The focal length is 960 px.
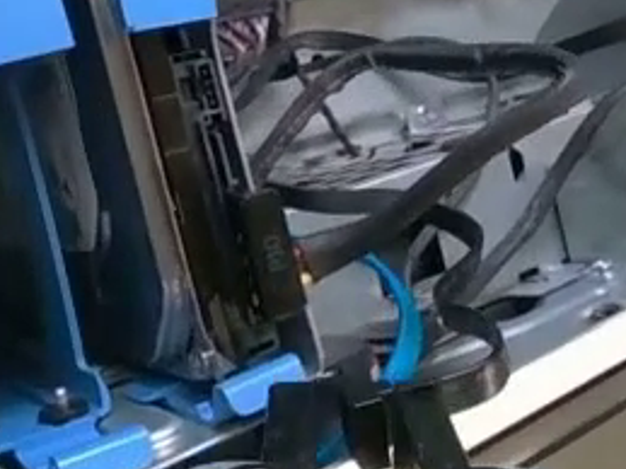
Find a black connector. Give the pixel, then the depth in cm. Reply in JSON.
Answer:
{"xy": [276, 247], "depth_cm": 18.0}

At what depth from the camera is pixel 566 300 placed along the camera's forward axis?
0.893ft

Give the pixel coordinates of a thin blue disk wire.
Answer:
(407, 332)

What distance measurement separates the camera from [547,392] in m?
0.205

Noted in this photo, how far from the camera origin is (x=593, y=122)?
280 mm

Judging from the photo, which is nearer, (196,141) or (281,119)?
(196,141)

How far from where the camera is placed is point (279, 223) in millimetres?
180

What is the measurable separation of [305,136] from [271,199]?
0.182m

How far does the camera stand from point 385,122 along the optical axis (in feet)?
1.246

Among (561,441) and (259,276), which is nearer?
(259,276)

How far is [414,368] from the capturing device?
0.188 meters

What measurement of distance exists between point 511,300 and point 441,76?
0.422 ft

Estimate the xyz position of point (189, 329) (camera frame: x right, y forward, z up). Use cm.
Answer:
(-2.4, 18.6, -1.8)

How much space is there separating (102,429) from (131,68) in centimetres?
6.7

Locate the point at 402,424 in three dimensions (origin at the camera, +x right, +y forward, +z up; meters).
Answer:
(0.013, 0.150, -0.028)

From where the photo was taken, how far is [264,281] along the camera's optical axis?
0.180 metres

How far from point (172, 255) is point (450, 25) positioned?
25.5 cm

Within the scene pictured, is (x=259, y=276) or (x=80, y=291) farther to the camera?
(x=80, y=291)

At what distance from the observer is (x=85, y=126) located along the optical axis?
0.613 feet
